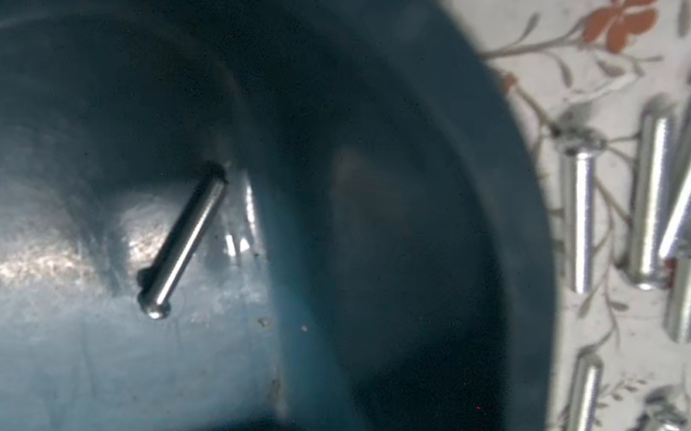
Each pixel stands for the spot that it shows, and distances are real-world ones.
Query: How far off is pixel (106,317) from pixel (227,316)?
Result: 2.9 centimetres.
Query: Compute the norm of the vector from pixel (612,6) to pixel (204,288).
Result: 10.2 centimetres.
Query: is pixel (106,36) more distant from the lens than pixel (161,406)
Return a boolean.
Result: False
